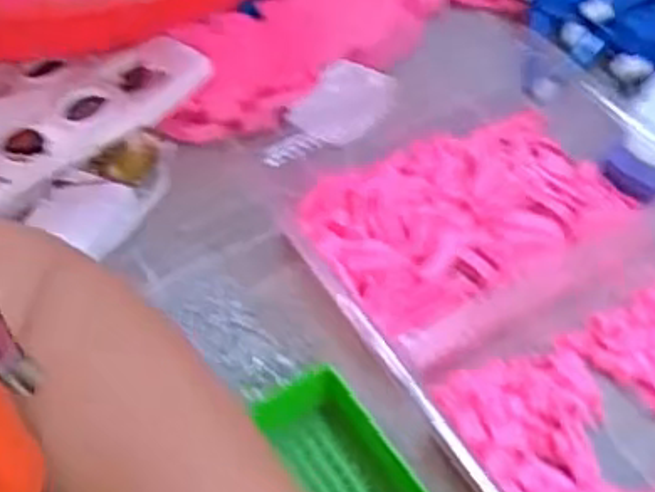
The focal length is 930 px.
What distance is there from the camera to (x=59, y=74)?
1.980 ft

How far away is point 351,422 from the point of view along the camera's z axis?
44.4 centimetres

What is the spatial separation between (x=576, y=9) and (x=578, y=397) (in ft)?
0.96

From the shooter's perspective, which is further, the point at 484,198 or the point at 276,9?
the point at 276,9

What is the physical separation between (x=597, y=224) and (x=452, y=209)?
8.2cm

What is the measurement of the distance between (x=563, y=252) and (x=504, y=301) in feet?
0.15

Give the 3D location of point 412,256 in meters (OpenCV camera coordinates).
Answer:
(0.047, 0.005, 0.506)

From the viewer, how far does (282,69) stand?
1.969 ft

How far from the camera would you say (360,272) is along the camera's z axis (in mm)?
499

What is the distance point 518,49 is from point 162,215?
0.25 metres

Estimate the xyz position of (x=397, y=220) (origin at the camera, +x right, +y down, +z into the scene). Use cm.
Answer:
(4.1, -1.5, 53.5)

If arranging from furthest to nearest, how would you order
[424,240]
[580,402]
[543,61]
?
[543,61] → [424,240] → [580,402]

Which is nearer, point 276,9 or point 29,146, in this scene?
point 29,146

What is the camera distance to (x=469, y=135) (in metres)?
0.57

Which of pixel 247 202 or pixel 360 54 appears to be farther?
pixel 360 54

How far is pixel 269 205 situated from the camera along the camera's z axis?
1.855 ft

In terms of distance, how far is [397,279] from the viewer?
498mm

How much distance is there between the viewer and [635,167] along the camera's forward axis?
535 millimetres

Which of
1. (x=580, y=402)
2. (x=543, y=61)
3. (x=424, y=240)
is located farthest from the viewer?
(x=543, y=61)

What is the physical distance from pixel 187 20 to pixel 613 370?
344 mm

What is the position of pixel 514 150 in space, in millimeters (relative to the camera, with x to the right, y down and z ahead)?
(114, -58, 559)

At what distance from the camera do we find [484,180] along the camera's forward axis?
0.54m

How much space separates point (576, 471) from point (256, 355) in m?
0.17
